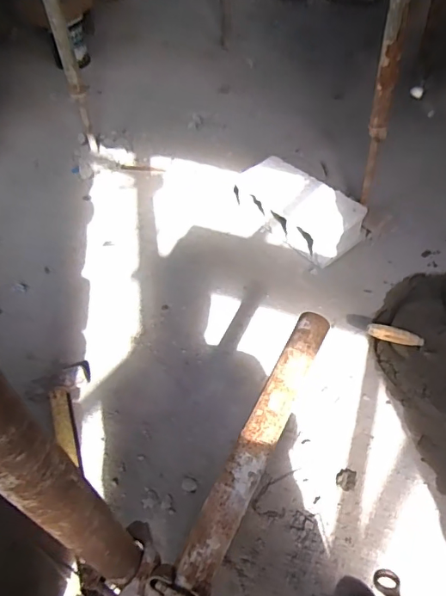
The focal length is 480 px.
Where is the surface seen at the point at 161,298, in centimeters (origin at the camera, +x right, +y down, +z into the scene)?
(-17.7, 0.2, 141.5)

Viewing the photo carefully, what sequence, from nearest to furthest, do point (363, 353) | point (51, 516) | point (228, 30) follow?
point (51, 516) → point (363, 353) → point (228, 30)

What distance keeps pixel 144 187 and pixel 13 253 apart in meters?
0.491

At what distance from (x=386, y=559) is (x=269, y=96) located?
170.1 cm

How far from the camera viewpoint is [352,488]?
3.370 feet

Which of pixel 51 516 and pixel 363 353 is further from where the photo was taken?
pixel 363 353

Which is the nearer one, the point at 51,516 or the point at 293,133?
the point at 51,516

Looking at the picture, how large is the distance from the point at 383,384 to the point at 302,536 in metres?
0.420

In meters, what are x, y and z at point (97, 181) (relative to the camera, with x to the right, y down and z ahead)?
(-0.445, -0.413, 1.765)

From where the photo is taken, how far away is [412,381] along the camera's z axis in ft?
3.749

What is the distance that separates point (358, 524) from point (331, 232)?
792mm

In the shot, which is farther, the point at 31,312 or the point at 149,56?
the point at 149,56

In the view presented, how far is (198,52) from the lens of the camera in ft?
7.449

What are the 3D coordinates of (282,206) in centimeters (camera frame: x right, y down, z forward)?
(18.3, -27.7, 150.2)

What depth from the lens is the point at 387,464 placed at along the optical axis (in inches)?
41.48

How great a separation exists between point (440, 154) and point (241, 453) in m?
1.520

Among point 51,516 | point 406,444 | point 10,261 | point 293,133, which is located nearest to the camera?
point 51,516

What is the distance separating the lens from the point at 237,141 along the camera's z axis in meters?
1.868

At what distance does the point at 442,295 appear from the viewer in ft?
4.328

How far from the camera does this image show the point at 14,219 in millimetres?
1646

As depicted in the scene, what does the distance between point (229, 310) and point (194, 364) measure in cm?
19.6

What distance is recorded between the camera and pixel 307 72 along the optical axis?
204.8cm

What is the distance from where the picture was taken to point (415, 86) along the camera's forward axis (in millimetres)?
2056
